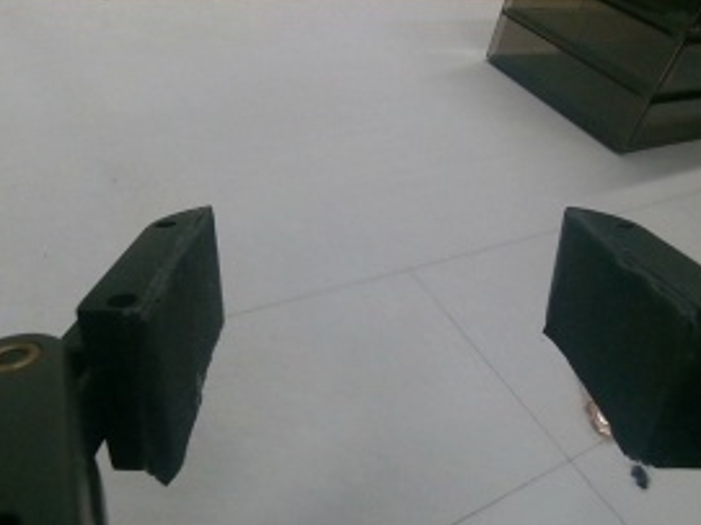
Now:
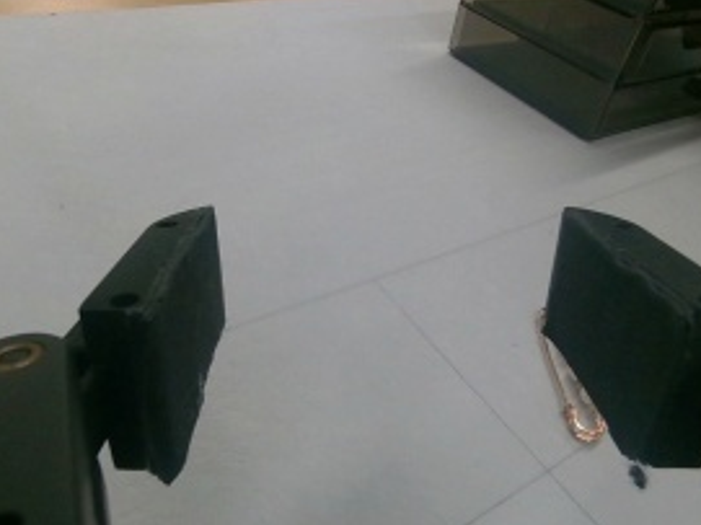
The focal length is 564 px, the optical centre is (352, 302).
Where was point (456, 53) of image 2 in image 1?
[494, 60]
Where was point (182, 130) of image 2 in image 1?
[228, 116]
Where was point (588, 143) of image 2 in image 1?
[620, 156]
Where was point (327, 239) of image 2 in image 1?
[365, 228]
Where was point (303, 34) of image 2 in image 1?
[346, 33]
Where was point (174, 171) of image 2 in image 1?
[221, 155]
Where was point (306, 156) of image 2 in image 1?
[346, 149]
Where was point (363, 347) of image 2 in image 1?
[397, 332]
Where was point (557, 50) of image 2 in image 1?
[595, 63]
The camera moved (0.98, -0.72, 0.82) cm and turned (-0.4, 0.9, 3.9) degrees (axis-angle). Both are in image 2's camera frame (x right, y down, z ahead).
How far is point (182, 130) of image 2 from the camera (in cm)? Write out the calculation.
Same point in image 1: (228, 116)
Lens distortion: small
With the camera's turn undone = (228, 116) rotated by (0.4, -0.9, -3.9) degrees = (206, 120)
Shift in x = 206 - 182 = 24 px
Pixels from centre = 206 - 352 = -146 px
Depth = (focal length · move right - pixels from centre · move ahead) / shift = (564 · 0.98 - (-146) · 0.82) / 24 = (552.72 - (-119.72)) / 24 = 672.44 / 24 = 28.0 cm
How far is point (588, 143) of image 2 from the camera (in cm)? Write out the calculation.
Same point in image 1: (620, 156)
Lens distortion: small
With the camera's turn undone = (620, 156) rotated by (0.4, -0.9, -3.9) degrees = (599, 135)
Shift in x = 599 - 588 = 11 px
Pixels from centre = 599 - 352 = 247 px
Depth = (focal length · move right - pixels from centre · move ahead) / shift = (564 · 0.98 - 247 · 0.82) / 11 = (552.72 - 202.54) / 11 = 350.18 / 11 = 31.8 cm
